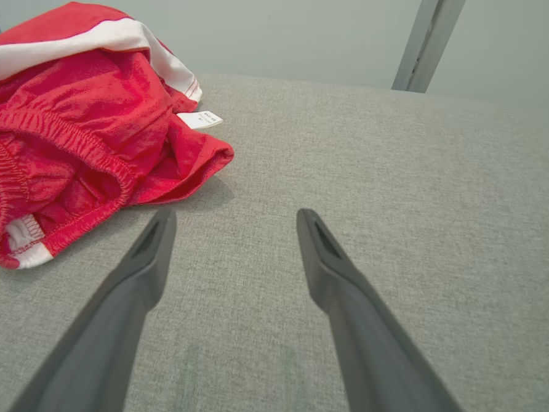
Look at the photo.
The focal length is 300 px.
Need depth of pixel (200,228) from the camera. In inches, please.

Close to 7.9 inches.

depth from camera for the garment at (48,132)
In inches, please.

The garment at (48,132) sits about 6.0 inches away.

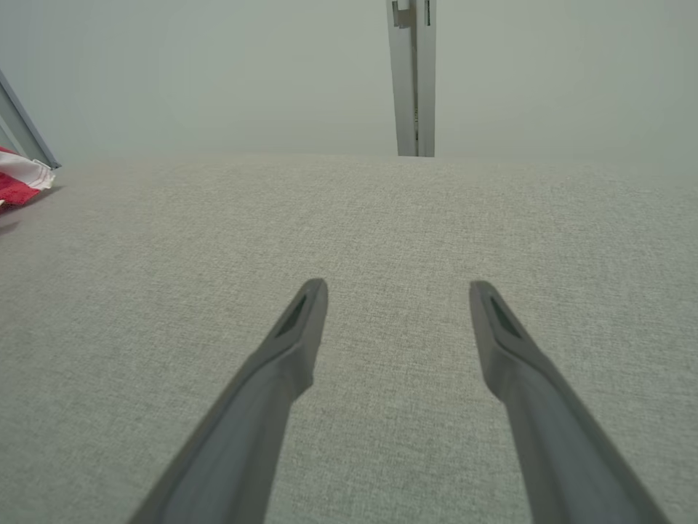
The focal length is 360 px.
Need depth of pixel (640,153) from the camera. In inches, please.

Close to 22.5 inches.

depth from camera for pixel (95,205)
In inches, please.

Pixel (95,205) sits about 15.8 inches away.

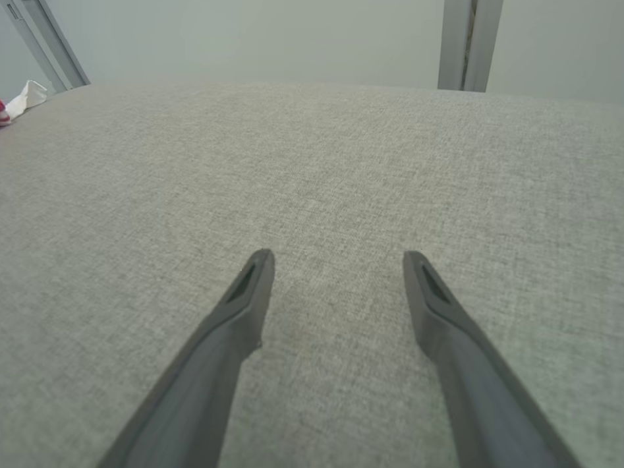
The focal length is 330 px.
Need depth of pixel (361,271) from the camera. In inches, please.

Close to 4.7 inches.

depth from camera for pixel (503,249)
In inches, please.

Pixel (503,249) sits about 4.5 inches away.

